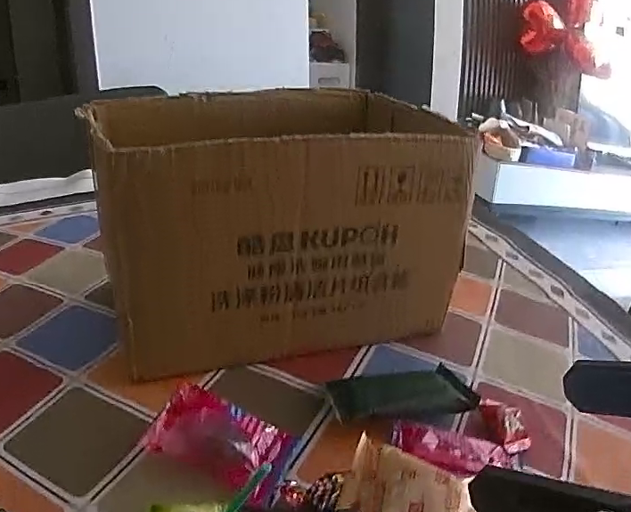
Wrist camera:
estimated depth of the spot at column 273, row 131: 43.0 cm
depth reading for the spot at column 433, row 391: 31.7 cm
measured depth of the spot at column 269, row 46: 149.4 cm
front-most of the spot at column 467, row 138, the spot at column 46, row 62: the spot at column 467, row 138
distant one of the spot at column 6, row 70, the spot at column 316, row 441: the spot at column 6, row 70
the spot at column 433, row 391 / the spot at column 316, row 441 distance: 7.8 cm
